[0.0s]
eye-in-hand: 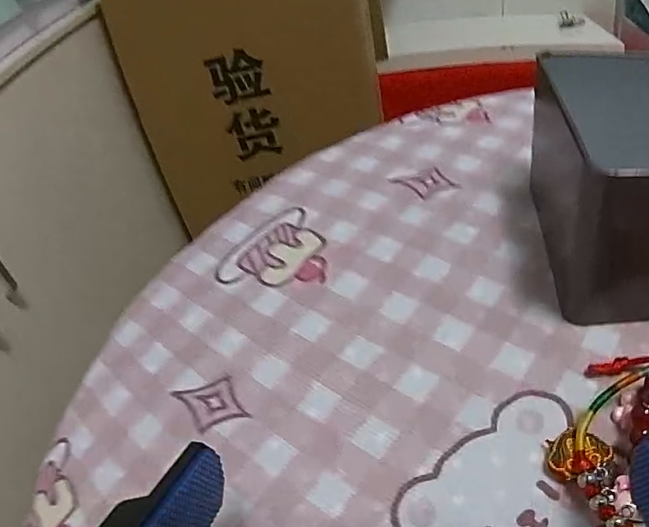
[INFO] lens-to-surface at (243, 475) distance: 15 cm
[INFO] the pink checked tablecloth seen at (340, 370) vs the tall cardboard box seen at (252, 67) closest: The pink checked tablecloth
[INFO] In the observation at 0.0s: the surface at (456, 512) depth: 13 cm
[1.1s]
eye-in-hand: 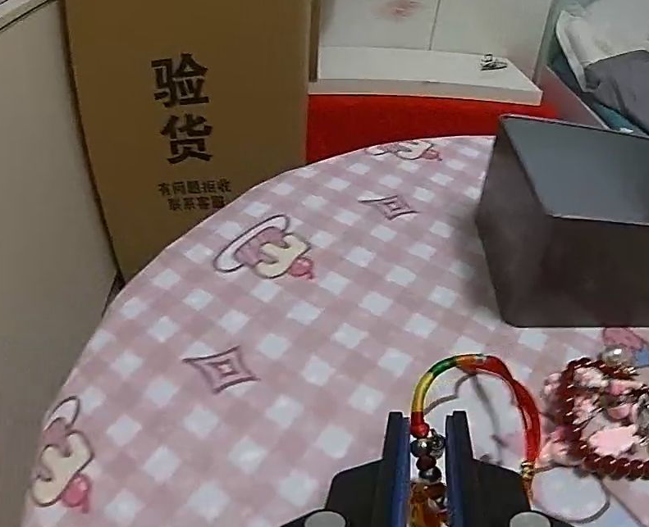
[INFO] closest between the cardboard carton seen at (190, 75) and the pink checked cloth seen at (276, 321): The pink checked cloth
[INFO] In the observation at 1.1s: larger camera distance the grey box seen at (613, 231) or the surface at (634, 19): The surface at (634, 19)
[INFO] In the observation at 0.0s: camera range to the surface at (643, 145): 20 cm
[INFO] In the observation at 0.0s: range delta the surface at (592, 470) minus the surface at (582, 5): -116 cm
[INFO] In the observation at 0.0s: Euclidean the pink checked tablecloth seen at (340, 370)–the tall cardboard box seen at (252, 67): 77 cm
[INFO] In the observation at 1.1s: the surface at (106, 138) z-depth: 91 cm
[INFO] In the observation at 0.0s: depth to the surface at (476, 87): 117 cm
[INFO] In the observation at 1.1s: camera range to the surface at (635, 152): 26 cm
